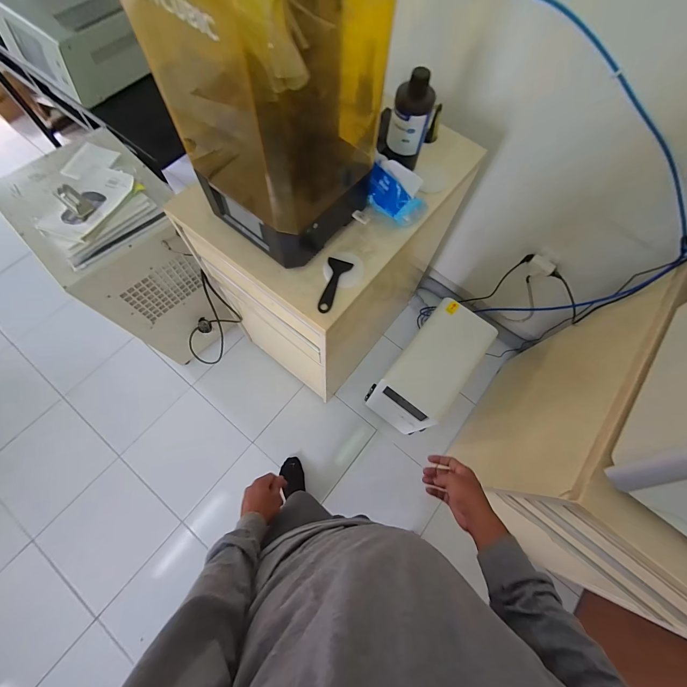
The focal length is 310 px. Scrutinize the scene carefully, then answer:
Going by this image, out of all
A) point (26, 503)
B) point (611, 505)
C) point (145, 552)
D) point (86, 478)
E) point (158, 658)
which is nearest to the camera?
point (158, 658)

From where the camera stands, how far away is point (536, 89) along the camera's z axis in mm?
826

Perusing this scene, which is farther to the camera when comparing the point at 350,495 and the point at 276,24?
the point at 350,495

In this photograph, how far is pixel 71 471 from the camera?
149.2 centimetres

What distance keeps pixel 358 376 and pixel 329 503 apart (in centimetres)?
56.1

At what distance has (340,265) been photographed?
27.05 inches

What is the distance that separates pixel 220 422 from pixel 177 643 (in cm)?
117.1

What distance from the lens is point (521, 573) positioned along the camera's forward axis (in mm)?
448

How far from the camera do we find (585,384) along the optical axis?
80.2 centimetres

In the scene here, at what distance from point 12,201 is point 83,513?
43.41 inches

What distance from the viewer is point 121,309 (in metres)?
0.969

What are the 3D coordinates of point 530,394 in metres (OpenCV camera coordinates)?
(0.629, 0.171, 1.042)

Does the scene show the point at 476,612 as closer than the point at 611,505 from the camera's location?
Yes

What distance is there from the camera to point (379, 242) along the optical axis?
2.405 feet

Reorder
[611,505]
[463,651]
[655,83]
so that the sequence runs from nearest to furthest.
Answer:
[463,651] < [611,505] < [655,83]

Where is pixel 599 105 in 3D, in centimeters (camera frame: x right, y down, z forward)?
(62.0, -57.8, 75.3)

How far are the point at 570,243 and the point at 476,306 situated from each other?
54.4cm

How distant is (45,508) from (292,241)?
1770 mm

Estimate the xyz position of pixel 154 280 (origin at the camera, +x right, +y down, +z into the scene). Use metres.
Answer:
(-0.598, -0.198, 0.980)

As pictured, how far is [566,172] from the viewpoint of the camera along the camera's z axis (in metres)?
0.900

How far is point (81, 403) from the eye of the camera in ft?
4.667

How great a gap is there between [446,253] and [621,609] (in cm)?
132.0
